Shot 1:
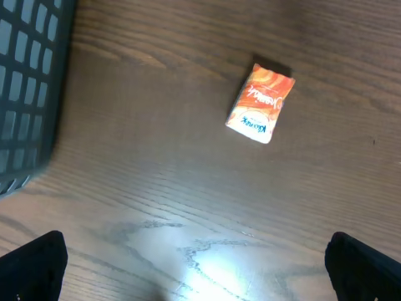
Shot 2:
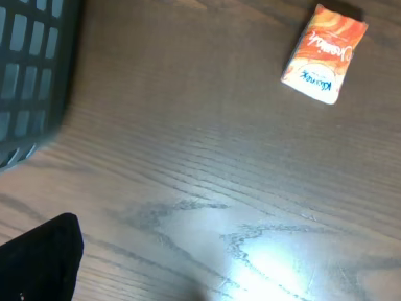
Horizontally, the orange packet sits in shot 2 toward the right.
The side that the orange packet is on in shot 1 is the right.
